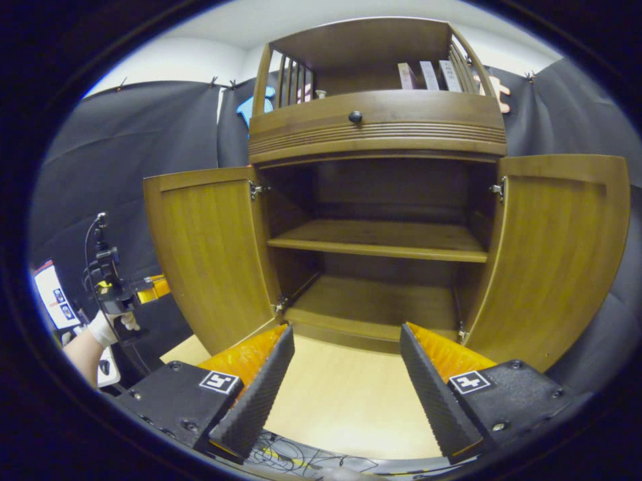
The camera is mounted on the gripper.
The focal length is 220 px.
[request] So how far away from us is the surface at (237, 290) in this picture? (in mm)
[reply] 522 mm.
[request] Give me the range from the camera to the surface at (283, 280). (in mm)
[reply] 679 mm.
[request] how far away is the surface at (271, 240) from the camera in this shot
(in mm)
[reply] 588 mm.
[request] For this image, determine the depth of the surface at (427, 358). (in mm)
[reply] 88 mm.
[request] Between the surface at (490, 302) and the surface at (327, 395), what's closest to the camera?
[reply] The surface at (490, 302).
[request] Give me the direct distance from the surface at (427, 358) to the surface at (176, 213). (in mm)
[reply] 470 mm.
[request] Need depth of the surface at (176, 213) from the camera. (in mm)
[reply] 363 mm.
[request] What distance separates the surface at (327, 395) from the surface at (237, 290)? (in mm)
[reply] 380 mm.
